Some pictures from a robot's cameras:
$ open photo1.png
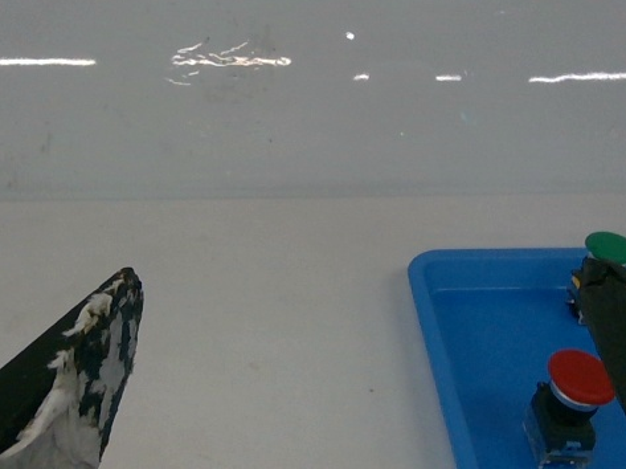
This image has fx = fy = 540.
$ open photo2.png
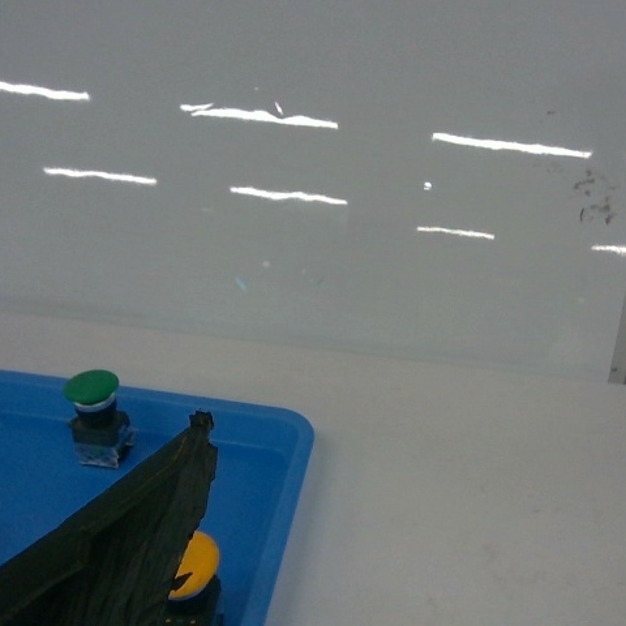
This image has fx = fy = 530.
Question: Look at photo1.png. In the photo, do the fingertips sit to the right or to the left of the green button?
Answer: Left.

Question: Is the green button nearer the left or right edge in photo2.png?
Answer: Left.

